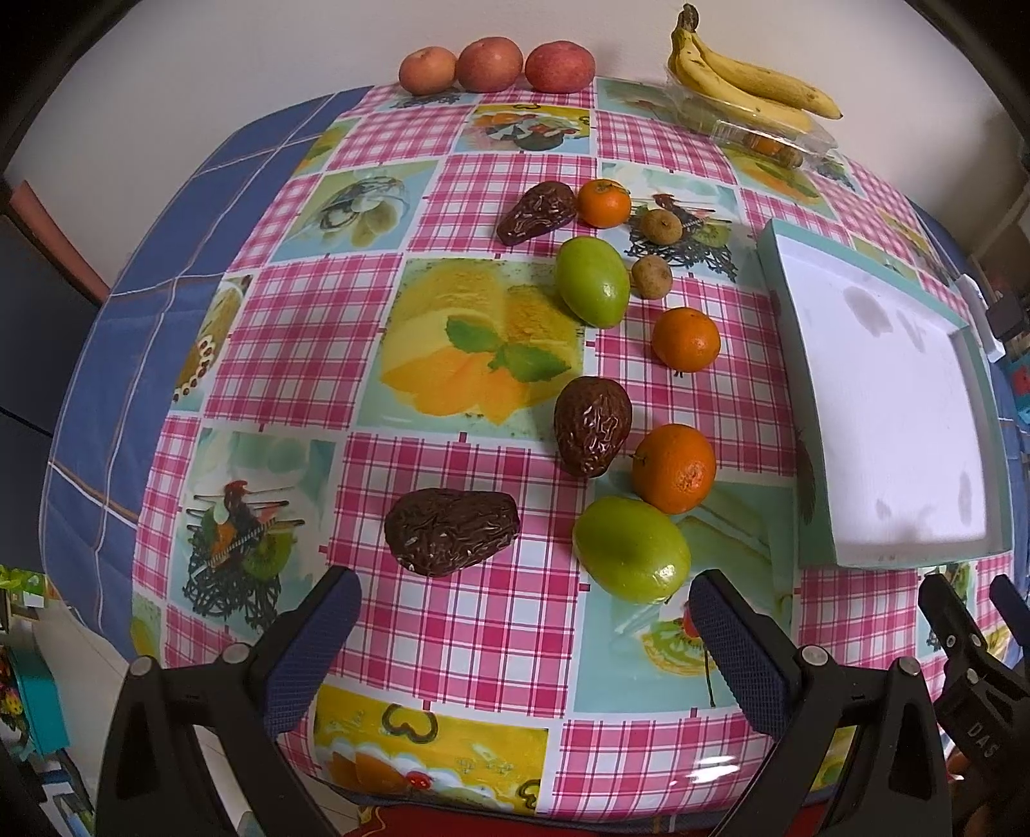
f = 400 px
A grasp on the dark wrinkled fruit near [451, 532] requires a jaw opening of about 35 mm.
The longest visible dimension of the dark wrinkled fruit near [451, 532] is 56 mm.
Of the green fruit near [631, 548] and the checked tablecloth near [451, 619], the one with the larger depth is the checked tablecloth.
